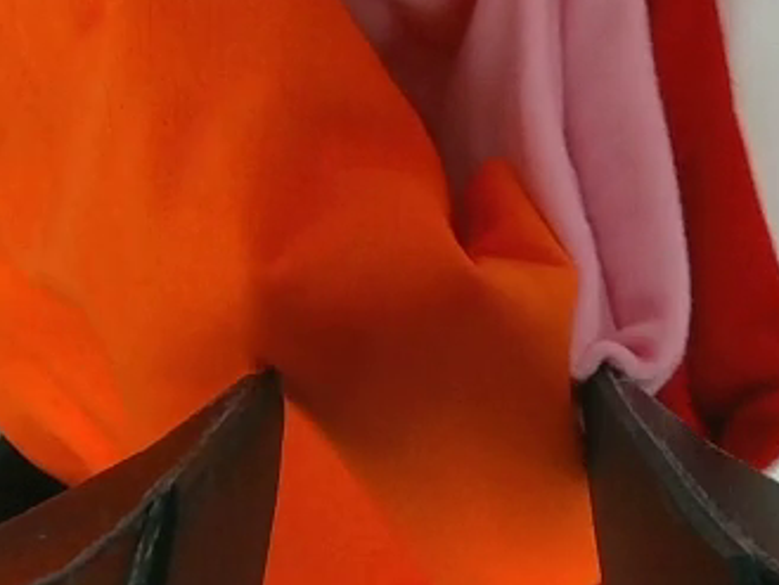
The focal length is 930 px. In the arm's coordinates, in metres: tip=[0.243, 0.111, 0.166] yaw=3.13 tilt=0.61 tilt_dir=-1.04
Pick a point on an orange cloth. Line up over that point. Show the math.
Orange cloth: pixel (181, 129)
Going straight down, the gripper lands at: (429, 389)
Error right in the image: about -0.037 m
Error up in the image: about 0.041 m
Image right, in the arm's axes = (cos(yaw), sin(yaw)) = (cos(3.13), sin(3.13)) = (-1.000, 0.012)
Image up, in the arm's axes = (-sin(yaw), cos(yaw)) = (-0.012, -1.000)
Move = error right * image right + error up * image up = -0.037 * (-1.000, 0.012) + 0.041 * (-0.012, -1.000) = (0.037, -0.041) m
Target = tip + move = (0.243, 0.111) + (0.037, -0.041) = (0.280, 0.070) m
Length of the move = sqrt(0.037^2 + (-0.041)^2) = 0.055 m
Lined up to begin with (within 0.02 m)? 0.055 >= 0.02, so no
